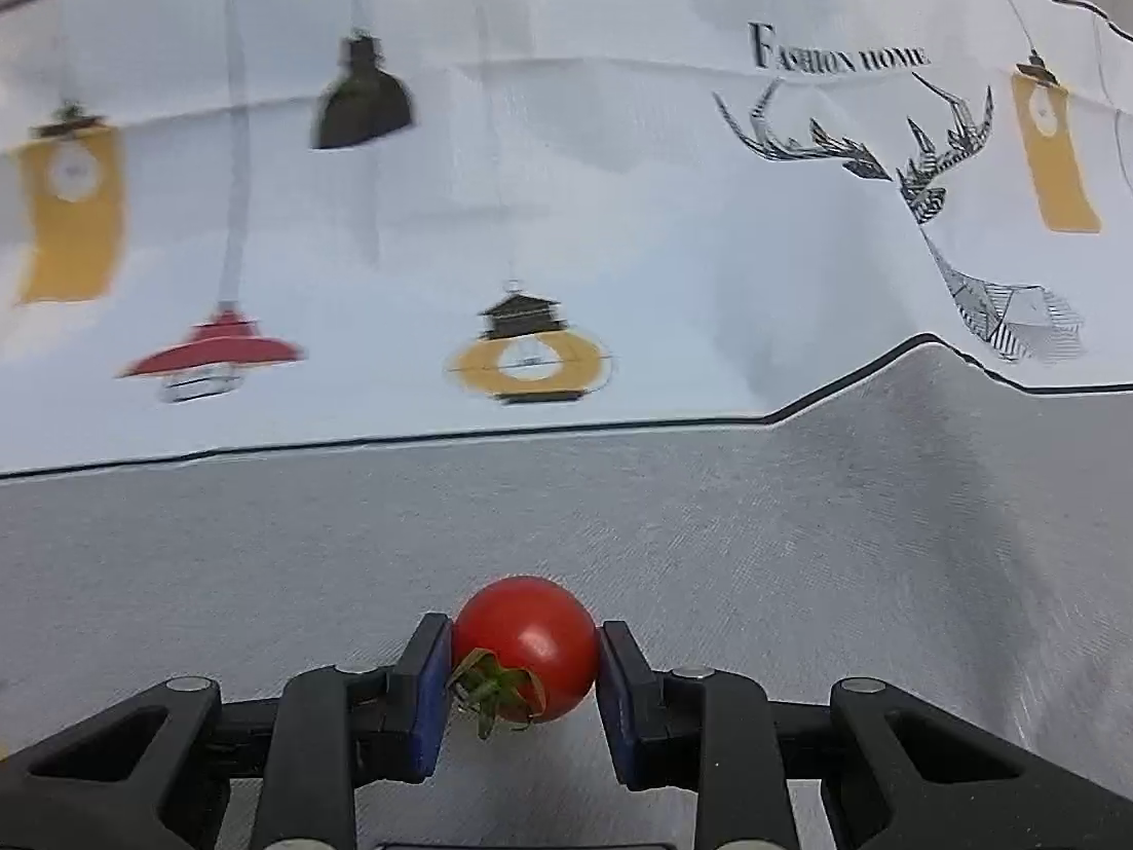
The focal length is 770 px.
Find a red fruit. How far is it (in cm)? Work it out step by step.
Location: (525, 641)
Edge pixels: (506, 578), (539, 721)
Apparent span = sqrt((539 - 506)**2 + (721 - 578)**2) = 147 px
Actual span ~ 2.8 cm
Depth = focal length * actual span / apparent span = 770 * 2.8 / 147 = 14.7 cm
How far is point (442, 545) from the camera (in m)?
0.240
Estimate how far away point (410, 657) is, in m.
0.118
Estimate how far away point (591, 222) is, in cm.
37.5
